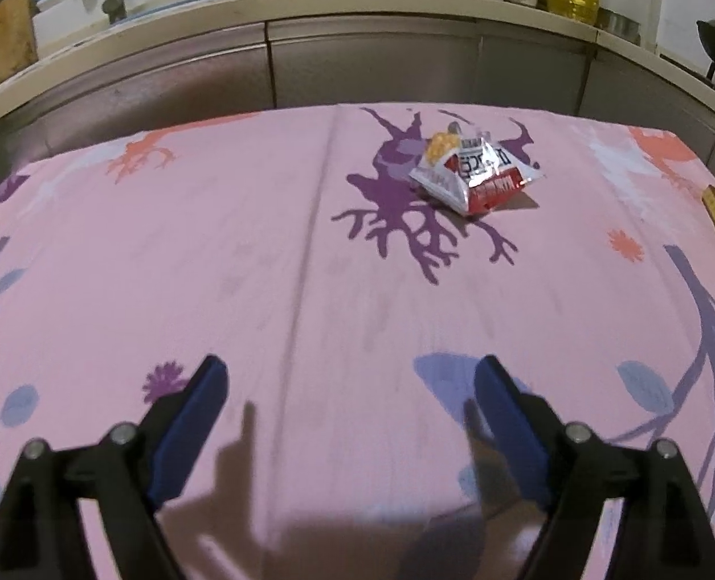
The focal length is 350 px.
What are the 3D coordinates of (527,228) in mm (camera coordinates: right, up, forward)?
(110, 39, 206)

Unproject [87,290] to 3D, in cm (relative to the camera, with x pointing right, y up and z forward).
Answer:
(-17.3, -0.3, 17.7)

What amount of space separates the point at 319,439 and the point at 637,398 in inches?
6.23

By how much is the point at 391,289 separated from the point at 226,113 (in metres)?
0.429

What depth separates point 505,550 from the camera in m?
0.099

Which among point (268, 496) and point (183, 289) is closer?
point (268, 496)

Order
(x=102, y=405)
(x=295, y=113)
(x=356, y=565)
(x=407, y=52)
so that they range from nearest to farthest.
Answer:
1. (x=356, y=565)
2. (x=102, y=405)
3. (x=295, y=113)
4. (x=407, y=52)

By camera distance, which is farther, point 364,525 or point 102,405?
point 102,405

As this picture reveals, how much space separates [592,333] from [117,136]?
0.591m

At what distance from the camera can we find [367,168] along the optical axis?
0.811ft

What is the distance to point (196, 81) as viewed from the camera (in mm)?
394

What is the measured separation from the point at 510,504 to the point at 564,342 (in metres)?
0.085

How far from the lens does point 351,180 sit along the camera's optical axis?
0.776 feet

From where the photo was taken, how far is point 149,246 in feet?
0.657

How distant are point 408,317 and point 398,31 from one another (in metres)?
0.507

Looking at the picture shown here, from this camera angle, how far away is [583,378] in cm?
14.1

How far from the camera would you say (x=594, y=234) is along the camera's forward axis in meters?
0.203

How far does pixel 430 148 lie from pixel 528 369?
0.146 meters

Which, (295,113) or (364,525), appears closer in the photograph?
(364,525)

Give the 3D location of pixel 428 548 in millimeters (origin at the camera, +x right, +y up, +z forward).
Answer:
(27, -97, 103)

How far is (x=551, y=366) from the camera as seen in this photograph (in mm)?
147

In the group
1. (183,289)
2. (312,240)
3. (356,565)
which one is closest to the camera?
(356,565)

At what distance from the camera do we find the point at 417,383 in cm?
14.5
